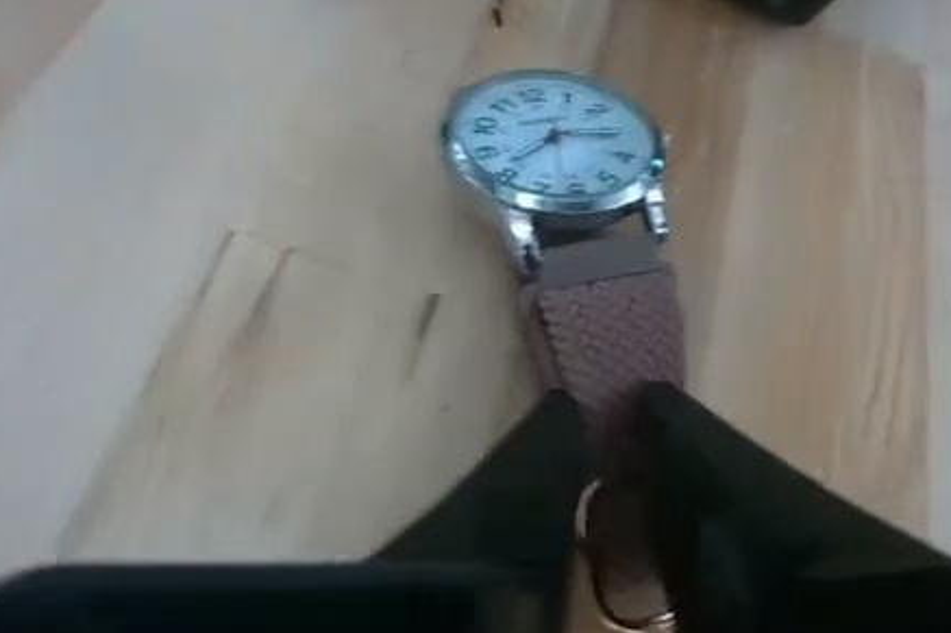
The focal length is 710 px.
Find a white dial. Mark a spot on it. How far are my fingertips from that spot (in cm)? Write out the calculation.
Where the fingertips would meet: at (614, 414), depth: about 11.0 cm
White dial: at (560, 142), depth: about 11.4 cm
Forward = object depth - fingertip depth = 11.4 - 11.0 = 0.4 cm
Right of the fingertips: about -0.8 cm
Down from the fingertips: about -4.3 cm
Distance = sqrt(forward^2 + right^2 + down^2) = sqrt(0.4^2 + (-0.8)^2 + (-4.3)^2) = 4.4 cm
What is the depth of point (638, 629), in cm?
10.2
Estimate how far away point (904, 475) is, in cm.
12.1
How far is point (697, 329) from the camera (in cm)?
12.5
